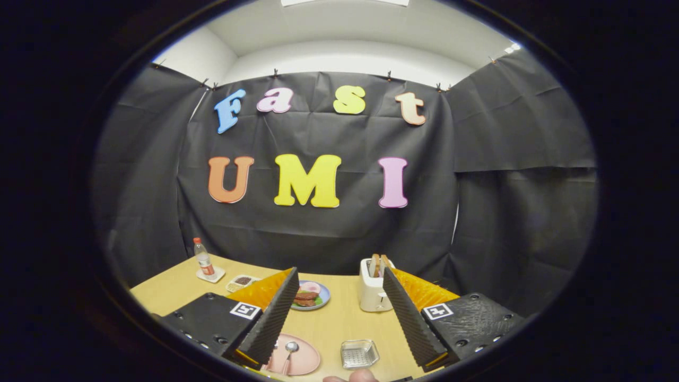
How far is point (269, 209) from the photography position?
847mm

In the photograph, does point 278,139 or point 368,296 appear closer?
point 368,296

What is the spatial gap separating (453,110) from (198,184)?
175.9 centimetres

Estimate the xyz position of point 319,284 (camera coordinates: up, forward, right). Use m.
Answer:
(-0.423, 0.604, -0.102)

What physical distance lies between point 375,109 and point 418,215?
79.5cm

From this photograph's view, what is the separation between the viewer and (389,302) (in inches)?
16.86

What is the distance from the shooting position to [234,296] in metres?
0.072

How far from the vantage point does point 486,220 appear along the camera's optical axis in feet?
1.961

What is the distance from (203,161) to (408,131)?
1.352 m

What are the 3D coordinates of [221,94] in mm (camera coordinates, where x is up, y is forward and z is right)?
(959, 873, -1028)

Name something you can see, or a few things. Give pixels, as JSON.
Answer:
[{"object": "pink round plate", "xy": [297, 361]}, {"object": "light wooden desk", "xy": [339, 324]}, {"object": "small wire cutlery holder", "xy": [359, 354]}]

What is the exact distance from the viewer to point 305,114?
3.056 ft

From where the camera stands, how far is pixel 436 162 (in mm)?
885

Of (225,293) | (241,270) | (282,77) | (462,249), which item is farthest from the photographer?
(282,77)

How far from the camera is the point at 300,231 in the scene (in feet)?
2.792

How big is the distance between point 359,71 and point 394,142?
76.7 centimetres

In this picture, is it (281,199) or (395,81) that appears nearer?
(281,199)

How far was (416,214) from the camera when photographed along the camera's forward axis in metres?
0.896
